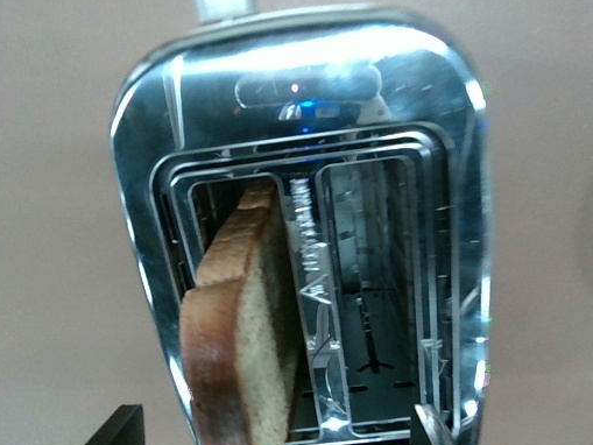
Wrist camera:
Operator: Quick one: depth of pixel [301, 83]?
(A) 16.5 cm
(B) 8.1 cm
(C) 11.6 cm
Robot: A
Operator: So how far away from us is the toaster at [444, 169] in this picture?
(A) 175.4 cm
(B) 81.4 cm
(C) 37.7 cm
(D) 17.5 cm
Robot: D
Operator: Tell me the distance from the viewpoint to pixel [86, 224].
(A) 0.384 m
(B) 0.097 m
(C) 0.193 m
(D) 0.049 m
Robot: A
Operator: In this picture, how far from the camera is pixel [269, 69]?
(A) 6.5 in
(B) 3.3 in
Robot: A
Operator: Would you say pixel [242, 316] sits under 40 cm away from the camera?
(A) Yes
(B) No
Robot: A
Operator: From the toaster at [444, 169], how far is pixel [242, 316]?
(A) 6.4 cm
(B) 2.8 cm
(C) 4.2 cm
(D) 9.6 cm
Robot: D
